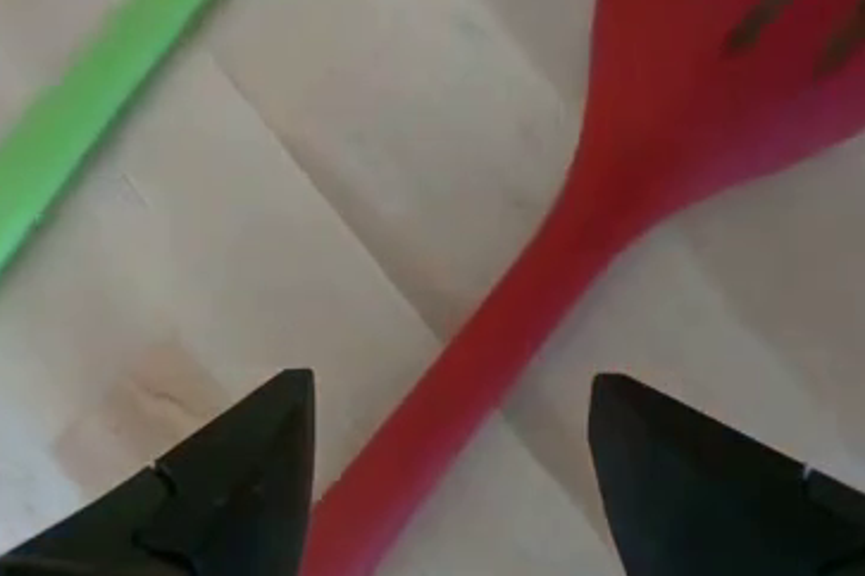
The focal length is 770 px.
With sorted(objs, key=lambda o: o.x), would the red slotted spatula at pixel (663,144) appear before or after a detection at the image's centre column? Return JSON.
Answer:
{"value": "after"}
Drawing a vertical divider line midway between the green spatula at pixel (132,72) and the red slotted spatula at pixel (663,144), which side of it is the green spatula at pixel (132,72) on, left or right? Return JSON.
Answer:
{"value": "left"}
